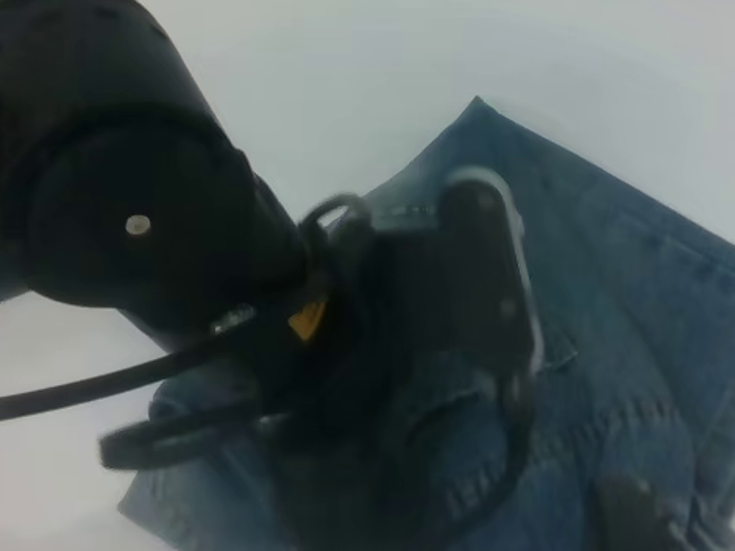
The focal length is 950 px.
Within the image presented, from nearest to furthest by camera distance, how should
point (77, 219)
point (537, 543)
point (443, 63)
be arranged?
point (77, 219) < point (537, 543) < point (443, 63)

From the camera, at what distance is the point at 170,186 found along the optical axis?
0.23 m

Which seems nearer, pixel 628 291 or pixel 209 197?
pixel 209 197

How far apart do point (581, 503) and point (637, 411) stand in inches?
1.95

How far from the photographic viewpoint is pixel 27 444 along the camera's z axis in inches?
20.39

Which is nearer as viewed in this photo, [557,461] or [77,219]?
[77,219]

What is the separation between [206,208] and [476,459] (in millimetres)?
227

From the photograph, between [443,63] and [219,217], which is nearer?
[219,217]

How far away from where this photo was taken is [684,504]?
0.41m

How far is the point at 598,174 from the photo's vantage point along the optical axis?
486 millimetres

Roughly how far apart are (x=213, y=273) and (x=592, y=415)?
23.6cm

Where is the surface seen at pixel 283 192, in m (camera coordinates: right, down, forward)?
(-0.049, -0.048, 0.550)

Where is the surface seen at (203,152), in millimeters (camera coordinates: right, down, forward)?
(-39, -30, 229)

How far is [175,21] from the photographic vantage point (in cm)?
62.7

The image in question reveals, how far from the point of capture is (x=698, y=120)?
491mm

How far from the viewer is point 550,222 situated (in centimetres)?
48.0

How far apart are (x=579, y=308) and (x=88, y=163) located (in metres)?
0.29

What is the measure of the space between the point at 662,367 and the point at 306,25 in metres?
0.31

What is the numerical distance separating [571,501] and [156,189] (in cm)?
25.6

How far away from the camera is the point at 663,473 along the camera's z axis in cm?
41.1

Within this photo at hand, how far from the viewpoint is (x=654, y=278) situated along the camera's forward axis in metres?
0.46

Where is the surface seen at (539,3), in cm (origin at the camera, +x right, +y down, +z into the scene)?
(9.9, -15.7, 54.9)

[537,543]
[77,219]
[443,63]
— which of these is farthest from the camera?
[443,63]
